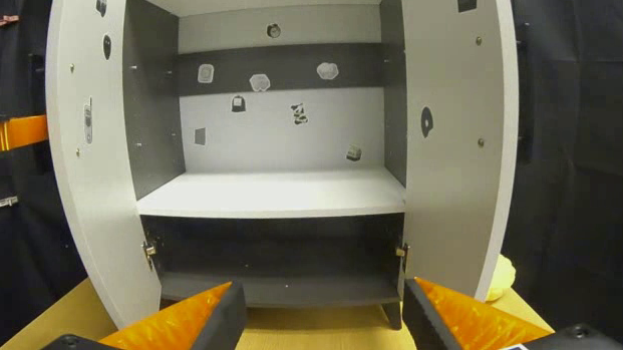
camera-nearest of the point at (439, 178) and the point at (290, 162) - The point at (439, 178)
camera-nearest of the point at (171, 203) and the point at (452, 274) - The point at (452, 274)
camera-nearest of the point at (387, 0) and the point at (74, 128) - The point at (74, 128)
